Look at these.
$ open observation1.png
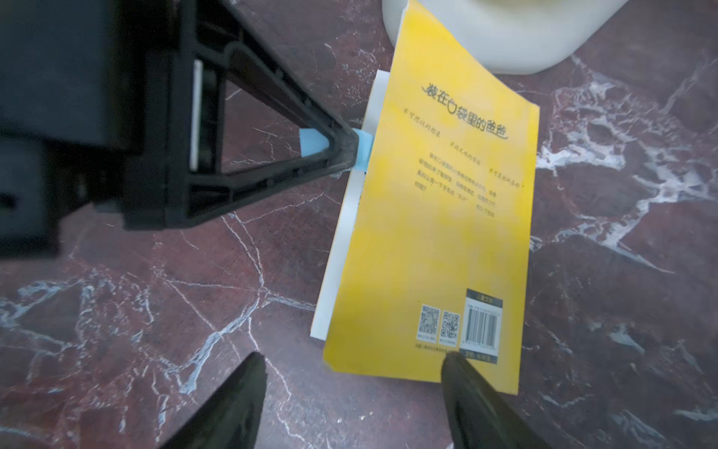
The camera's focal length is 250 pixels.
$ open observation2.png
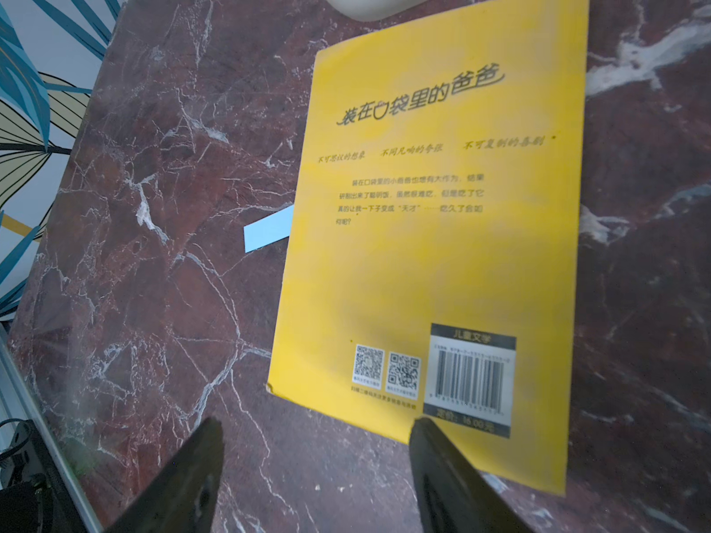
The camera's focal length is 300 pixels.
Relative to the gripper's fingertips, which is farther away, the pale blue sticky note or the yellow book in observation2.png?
the pale blue sticky note
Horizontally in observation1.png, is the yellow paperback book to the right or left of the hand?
right
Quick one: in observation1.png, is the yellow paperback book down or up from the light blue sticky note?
down
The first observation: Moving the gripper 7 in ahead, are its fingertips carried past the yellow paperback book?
yes
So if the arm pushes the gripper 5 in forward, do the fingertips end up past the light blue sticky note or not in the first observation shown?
yes
